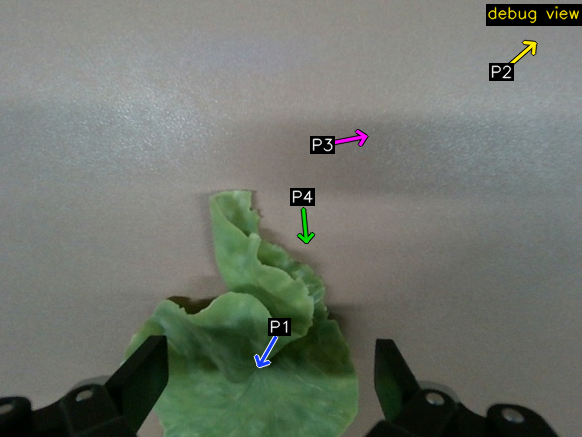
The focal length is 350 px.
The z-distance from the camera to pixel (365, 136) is 14 cm.
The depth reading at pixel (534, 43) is 14 cm.
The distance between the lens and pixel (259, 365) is 16 cm.
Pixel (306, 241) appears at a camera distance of 16 cm.
